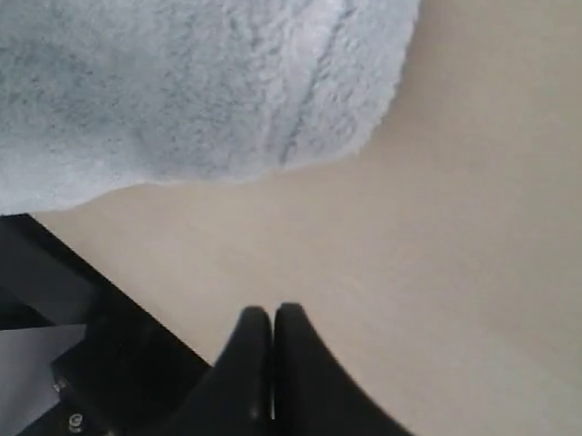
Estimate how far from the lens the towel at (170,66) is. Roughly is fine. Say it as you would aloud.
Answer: Thirteen centimetres
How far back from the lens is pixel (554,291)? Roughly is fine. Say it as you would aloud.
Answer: Thirteen centimetres
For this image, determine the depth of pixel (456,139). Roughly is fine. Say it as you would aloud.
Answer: Thirteen centimetres
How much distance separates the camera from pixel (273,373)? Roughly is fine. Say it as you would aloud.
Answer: Eleven centimetres
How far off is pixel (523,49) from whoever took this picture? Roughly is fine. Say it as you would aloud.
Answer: Twelve centimetres
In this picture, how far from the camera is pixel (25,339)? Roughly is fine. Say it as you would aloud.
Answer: Thirty-one centimetres
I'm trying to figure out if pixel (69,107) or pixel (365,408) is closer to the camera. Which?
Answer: Pixel (365,408)
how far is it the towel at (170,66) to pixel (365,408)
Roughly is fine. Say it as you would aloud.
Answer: Nine centimetres
